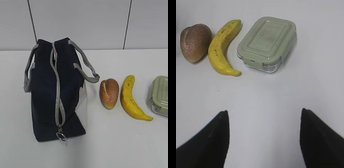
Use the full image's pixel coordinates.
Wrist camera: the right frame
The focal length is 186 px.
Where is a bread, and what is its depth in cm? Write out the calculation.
Location: (195, 42)
Opposite edges: (196, 24), (196, 62)
Size in pixels = 62 - 24 = 38 px
Physical size ≈ 9.4 cm
Depth = focal length × physical size / size in pixels = 186 × 9.4 / 38 = 46.0 cm
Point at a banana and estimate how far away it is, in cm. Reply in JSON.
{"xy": [224, 47], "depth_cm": 47.4}
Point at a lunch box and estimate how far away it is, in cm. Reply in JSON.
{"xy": [267, 42], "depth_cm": 41.2}
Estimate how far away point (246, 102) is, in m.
0.402
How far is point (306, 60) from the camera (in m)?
0.455
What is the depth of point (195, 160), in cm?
6.8
